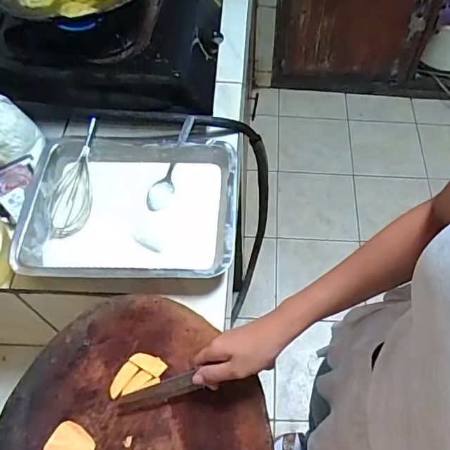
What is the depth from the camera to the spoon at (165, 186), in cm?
72.0
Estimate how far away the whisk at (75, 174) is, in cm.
69.1
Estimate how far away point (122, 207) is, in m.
0.66
